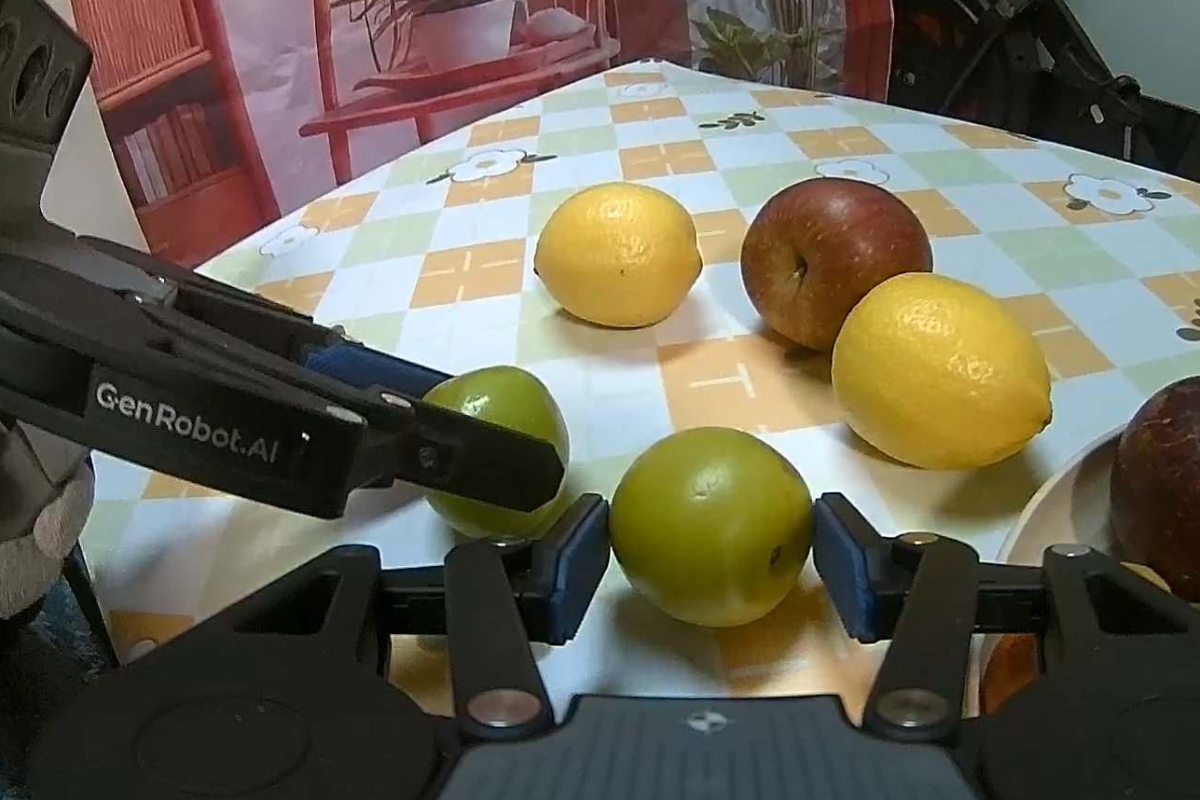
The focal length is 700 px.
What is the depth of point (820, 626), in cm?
16.1
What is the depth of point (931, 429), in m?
0.18
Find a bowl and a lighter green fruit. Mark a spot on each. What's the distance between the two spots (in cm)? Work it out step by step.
Bowl: pixel (1067, 498), depth ≈ 16.0 cm
Lighter green fruit: pixel (712, 526), depth ≈ 12.3 cm
Gap in the image plane ≈ 9.3 cm
Depth gap = 16.0 - 12.3 = 3.7 cm
Total distance = √(gap in the image plane² + depth gap²) = √(9.3² + 3.7²) = 10.0 cm
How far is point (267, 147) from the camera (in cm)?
75.7
